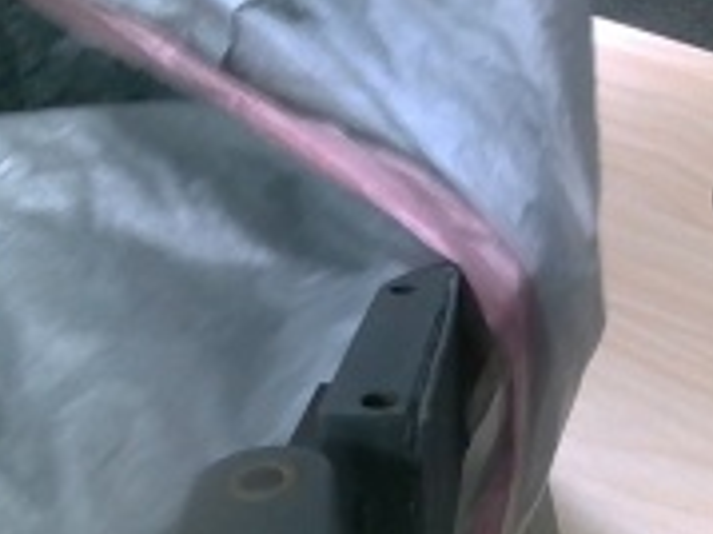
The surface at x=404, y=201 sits 112 millimetres from the camera.
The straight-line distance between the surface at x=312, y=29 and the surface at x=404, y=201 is 50 millimetres.
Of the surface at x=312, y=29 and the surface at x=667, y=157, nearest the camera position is the surface at x=312, y=29.
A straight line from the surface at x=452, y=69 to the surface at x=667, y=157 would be 349 millimetres long.
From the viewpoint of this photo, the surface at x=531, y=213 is 109 millimetres away.
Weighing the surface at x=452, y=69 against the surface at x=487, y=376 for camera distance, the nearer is the surface at x=487, y=376.
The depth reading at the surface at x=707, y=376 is 370 millimetres.
